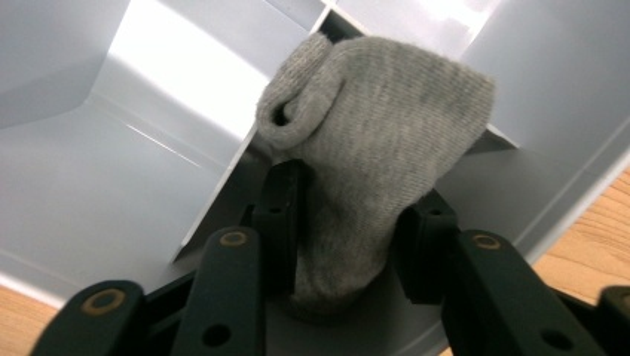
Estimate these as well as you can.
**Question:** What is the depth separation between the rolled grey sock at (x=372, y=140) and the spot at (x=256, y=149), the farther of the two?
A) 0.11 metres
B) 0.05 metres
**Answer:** B

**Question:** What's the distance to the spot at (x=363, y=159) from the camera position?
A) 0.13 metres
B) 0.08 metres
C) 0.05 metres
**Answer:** B

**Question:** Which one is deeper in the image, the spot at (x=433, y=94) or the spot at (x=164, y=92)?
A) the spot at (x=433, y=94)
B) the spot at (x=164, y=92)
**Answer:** B

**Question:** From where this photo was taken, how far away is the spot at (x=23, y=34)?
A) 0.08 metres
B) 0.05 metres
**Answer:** A

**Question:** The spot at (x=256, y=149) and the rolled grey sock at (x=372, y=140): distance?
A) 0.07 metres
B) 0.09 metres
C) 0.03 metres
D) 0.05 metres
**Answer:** A

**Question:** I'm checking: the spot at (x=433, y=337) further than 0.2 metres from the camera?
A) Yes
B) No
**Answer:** B

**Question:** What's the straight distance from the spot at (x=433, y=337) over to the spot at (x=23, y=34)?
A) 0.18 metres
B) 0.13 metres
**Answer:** B

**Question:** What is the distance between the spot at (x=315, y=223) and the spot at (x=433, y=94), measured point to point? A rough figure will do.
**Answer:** 0.04 metres

